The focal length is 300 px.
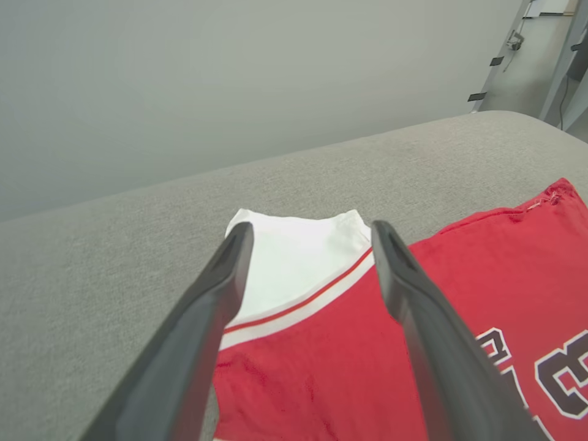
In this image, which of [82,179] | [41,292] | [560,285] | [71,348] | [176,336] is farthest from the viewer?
[82,179]

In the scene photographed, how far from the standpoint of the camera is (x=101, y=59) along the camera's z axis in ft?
1.36

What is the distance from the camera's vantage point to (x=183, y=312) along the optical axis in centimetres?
7.2

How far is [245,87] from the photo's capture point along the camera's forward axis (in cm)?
52.2

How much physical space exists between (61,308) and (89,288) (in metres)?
0.02

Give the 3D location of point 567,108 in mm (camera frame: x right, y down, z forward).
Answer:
(999, -410, 1018)

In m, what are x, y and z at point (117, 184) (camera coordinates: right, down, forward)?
(-0.330, -0.068, 0.558)

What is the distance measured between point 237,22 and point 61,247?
1.285 ft

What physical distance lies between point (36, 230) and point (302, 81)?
1.533 feet

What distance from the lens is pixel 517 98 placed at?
159.6 cm

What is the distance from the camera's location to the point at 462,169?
38.1 cm

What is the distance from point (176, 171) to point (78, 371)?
0.44m

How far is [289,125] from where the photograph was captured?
612 mm

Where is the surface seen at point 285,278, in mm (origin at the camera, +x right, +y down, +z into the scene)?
(-7, 47, 243)

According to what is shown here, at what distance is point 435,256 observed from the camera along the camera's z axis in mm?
267

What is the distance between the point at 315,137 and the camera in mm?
660

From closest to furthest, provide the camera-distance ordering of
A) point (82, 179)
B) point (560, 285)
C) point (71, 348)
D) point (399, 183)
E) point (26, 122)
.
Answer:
point (71, 348) → point (560, 285) → point (399, 183) → point (26, 122) → point (82, 179)

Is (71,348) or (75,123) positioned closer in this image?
(71,348)

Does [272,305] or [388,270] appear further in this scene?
[272,305]

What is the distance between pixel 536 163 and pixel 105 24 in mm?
629

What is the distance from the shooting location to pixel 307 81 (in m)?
0.56

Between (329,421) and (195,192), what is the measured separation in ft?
0.84

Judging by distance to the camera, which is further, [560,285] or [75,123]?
[75,123]
